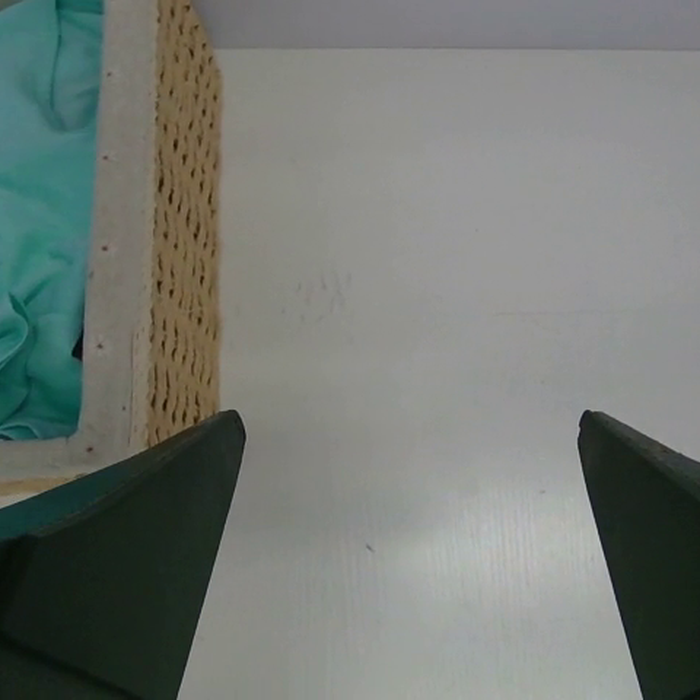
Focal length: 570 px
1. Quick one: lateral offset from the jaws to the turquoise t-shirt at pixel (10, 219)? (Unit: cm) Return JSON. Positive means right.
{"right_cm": -25.1}
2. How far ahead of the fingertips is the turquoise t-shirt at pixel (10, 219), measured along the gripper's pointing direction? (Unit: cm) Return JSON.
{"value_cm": 20.9}
